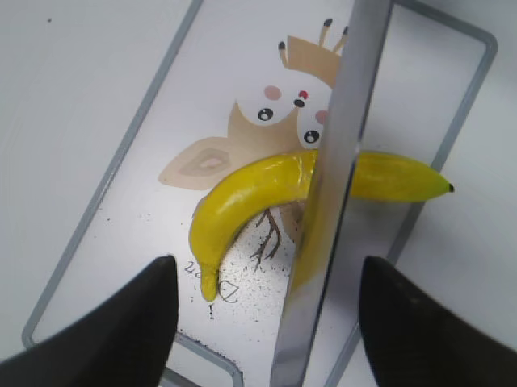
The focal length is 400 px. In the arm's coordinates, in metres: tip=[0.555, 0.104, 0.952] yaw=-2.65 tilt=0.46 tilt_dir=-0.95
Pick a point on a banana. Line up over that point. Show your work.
Banana: pixel (250, 189)
Going straight down, the gripper lands at: (279, 247)
Error right in the image: about -0.018 m
Error up in the image: about 0.040 m
Image right, in the arm's axes = (cos(yaw), sin(yaw)) = (cos(-2.65), sin(-2.65)) = (-0.882, -0.472)
Image up, in the arm's axes = (-sin(yaw), cos(yaw)) = (0.472, -0.882)
Move = error right * image right + error up * image up = -0.018 * (-0.882, -0.472) + 0.040 * (0.472, -0.882) = (0.035, -0.027) m
Target = tip + move = (0.555, 0.104) + (0.035, -0.027) = (0.590, 0.077) m
Distance to move = sqrt(0.035^2 + (-0.027)^2) = 0.044 m
Lined up already (within 0.02 m)? 0.044 >= 0.02, so no
